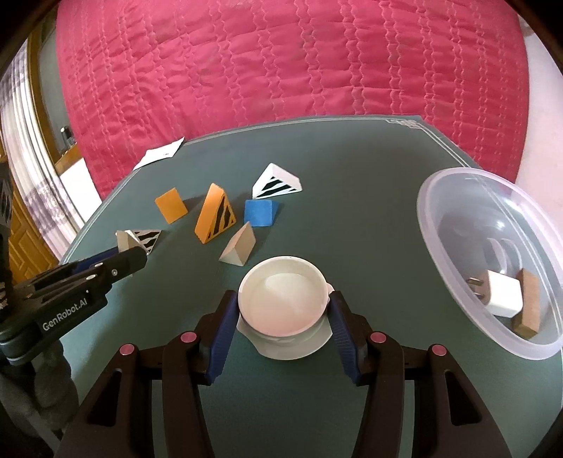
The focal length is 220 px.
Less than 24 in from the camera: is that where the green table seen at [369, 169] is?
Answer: yes
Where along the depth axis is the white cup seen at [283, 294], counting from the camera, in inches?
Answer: 4.7 in
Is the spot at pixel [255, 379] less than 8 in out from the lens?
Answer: yes
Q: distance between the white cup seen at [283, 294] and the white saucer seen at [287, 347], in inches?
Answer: 1.2 in
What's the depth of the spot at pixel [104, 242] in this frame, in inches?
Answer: 10.3 in
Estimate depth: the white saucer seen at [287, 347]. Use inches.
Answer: 4.4 in
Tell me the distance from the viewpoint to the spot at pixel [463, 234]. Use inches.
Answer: 6.3 in
